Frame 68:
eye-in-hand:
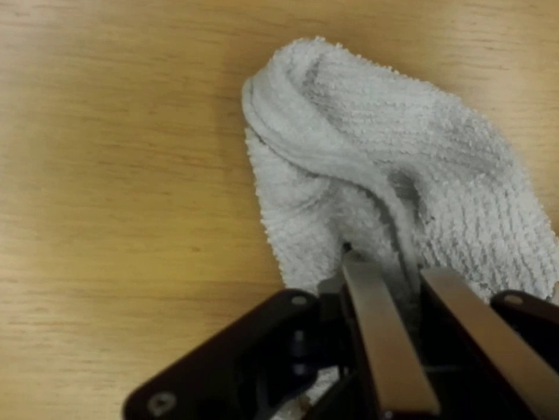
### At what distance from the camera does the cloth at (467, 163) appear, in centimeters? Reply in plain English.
It's 14.7 centimetres away.

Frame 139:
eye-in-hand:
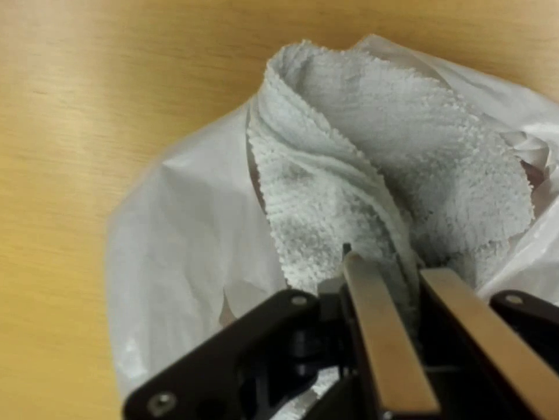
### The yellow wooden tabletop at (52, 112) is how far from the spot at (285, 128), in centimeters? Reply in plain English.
Estimated: 19.4 centimetres.

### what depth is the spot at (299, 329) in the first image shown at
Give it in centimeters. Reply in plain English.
I'd say 10.8 centimetres.

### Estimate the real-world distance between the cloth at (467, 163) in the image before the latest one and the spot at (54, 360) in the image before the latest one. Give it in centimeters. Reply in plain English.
Roughly 19.7 centimetres in a straight line.

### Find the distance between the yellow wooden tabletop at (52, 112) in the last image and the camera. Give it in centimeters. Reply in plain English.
About 27.5 centimetres from the camera.

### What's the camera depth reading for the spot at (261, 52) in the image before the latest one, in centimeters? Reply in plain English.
17.6 centimetres from the camera.

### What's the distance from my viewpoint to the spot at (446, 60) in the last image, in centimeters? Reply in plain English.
About 20.8 centimetres from the camera.

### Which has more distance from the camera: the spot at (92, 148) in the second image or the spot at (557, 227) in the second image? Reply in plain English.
Farther: the spot at (92, 148) in the second image

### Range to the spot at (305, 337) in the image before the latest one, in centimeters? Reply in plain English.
About 11.2 centimetres.

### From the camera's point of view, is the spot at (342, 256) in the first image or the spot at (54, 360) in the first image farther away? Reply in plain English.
Looks like the spot at (54, 360) in the first image.

